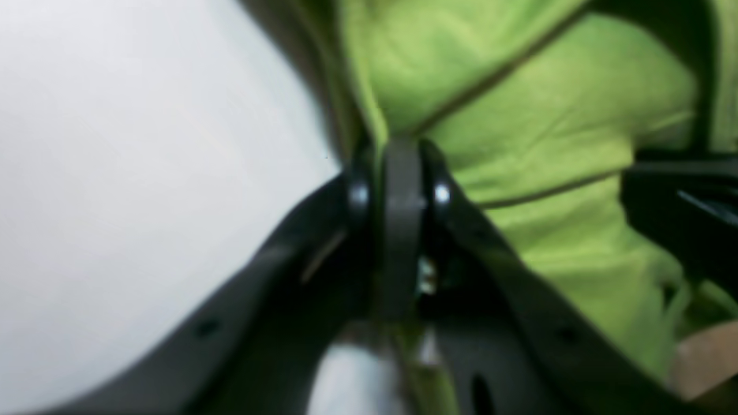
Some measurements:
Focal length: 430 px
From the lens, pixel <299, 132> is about 0.122 m away.
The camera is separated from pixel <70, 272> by 0.100 m.
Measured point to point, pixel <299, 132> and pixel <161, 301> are 0.056 m apart.
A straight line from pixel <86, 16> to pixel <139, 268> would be 0.061 m long.
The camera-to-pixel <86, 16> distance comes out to 0.102 m.
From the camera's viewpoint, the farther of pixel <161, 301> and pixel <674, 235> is pixel <674, 235>.
